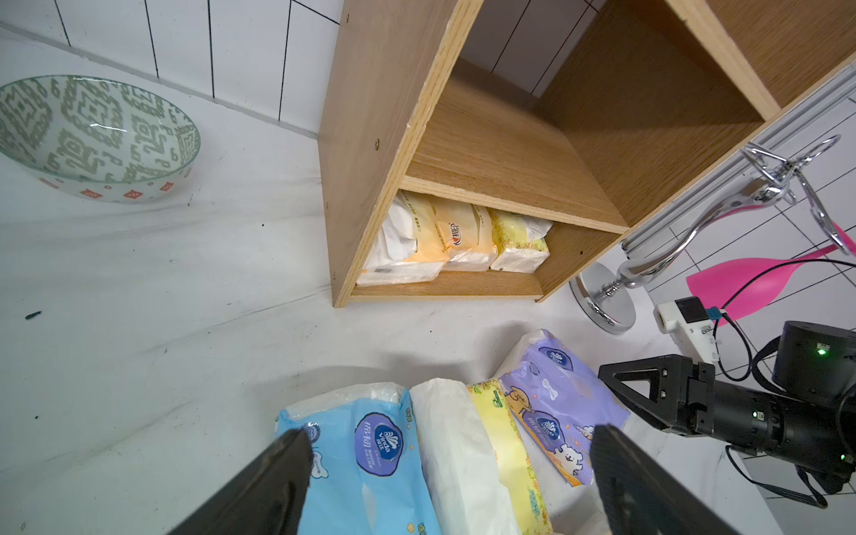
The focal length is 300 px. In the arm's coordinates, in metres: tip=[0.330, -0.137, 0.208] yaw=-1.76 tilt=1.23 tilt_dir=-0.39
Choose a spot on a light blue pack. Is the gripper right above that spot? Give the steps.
Light blue pack: pixel (367, 495)
Where the gripper would land: (332, 491)
Gap right in the image ≈ 0.023 m
Gap up in the image ≈ -0.001 m
Image right, in the arm's axes = (cos(yaw), sin(yaw)) = (cos(-1.76), sin(-1.76)) = (-0.188, -0.982)
Image up, in the arm's axes = (-sin(yaw), cos(yaw)) = (0.982, -0.188)
Move = gap right × image right + gap up × image up = 0.023 × (-0.188, -0.982) + (-0.001) × (0.982, -0.188) = (-0.005, -0.022) m
New position = tip + move = (0.330, -0.137) + (-0.005, -0.022) = (0.325, -0.159) m
Length of the move = √((-0.005)² + (-0.022)²) = 0.023 m
Lined up (within 0.02 m)? 0.023 ≥ 0.02, so no
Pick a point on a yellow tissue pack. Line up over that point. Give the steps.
Yellow tissue pack: pixel (518, 480)
Where the gripper would land: (332, 491)
Gap right in the image ≈ 0.145 m
Gap up in the image ≈ 0.014 m
Image right, in the arm's axes = (cos(yaw), sin(yaw)) = (cos(-1.76), sin(-1.76)) = (-0.188, -0.982)
Image up, in the arm's axes = (-sin(yaw), cos(yaw)) = (0.982, -0.188)
Move = gap right × image right + gap up × image up = 0.145 × (-0.188, -0.982) + 0.014 × (0.982, -0.188) = (-0.014, -0.145) m
New position = tip + move = (0.330, -0.137) + (-0.014, -0.145) = (0.316, -0.282) m
Length of the move = √((-0.014)² + (-0.145)²) = 0.146 m
Lined up before moving (within 0.02 m)? 0.146 ≥ 0.02, so no
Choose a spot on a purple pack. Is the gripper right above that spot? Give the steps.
Purple pack: pixel (560, 400)
Where the gripper would land: (332, 491)
Gap right in the image ≈ 0.205 m
Gap up in the image ≈ 0.080 m
Image right, in the arm's axes = (cos(yaw), sin(yaw)) = (cos(-1.76), sin(-1.76)) = (-0.188, -0.982)
Image up, in the arm's axes = (-sin(yaw), cos(yaw)) = (0.982, -0.188)
Move = gap right × image right + gap up × image up = 0.205 × (-0.188, -0.982) + 0.080 × (0.982, -0.188) = (0.040, -0.216) m
New position = tip + move = (0.330, -0.137) + (0.040, -0.216) = (0.370, -0.353) m
Length of the move = √(0.040² + (-0.216)²) = 0.220 m
Lined up (within 0.02 m)? 0.220 ≥ 0.02, so no
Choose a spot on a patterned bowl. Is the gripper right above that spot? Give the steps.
Patterned bowl: pixel (96, 136)
Where the gripper would land: (332, 491)
Gap right in the image ≈ -0.257 m
Gap up in the image ≈ 0.237 m
Image right, in the arm's axes = (cos(yaw), sin(yaw)) = (cos(-1.76), sin(-1.76)) = (-0.188, -0.982)
Image up, in the arm's axes = (-sin(yaw), cos(yaw)) = (0.982, -0.188)
Move = gap right × image right + gap up × image up = -0.257 × (-0.188, -0.982) + 0.237 × (0.982, -0.188) = (0.281, 0.208) m
New position = tip + move = (0.330, -0.137) + (0.281, 0.208) = (0.611, 0.071) m
Length of the move = √(0.281² + 0.208²) = 0.350 m
Lined up (within 0.02 m)? 0.350 ≥ 0.02, so no
